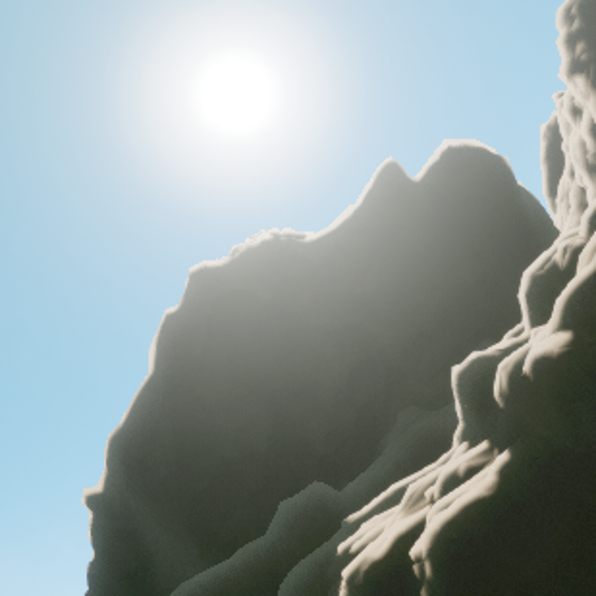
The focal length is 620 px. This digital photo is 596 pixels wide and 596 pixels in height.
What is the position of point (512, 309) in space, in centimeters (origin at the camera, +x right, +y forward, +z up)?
(1314, 4219, -49)

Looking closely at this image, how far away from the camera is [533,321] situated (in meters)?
14.4

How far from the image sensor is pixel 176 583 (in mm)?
43456

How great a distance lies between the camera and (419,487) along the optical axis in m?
14.1

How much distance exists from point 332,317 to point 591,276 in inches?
1248

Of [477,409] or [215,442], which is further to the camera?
[215,442]

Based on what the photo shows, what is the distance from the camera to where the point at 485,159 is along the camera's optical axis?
45.3 metres

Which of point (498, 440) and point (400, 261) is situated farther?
point (400, 261)

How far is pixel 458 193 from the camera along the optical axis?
44609 mm

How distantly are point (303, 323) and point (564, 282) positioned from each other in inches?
1156

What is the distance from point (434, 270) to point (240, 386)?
15.4m

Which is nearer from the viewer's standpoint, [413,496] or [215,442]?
[413,496]

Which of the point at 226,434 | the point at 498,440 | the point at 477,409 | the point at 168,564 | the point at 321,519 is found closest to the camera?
the point at 498,440

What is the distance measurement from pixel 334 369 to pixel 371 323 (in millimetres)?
4249

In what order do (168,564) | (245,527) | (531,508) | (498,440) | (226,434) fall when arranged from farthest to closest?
1. (168,564)
2. (226,434)
3. (245,527)
4. (498,440)
5. (531,508)

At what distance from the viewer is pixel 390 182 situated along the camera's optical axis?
45219mm

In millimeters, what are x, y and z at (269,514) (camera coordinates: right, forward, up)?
(-1977, 37529, -12450)

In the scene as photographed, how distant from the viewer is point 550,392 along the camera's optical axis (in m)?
11.3

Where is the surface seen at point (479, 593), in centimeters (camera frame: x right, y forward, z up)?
(267, 1062, -450)

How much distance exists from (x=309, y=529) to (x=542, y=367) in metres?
15.9

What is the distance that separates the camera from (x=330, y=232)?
150 feet

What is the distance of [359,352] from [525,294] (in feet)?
89.4

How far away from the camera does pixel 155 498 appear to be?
135 feet
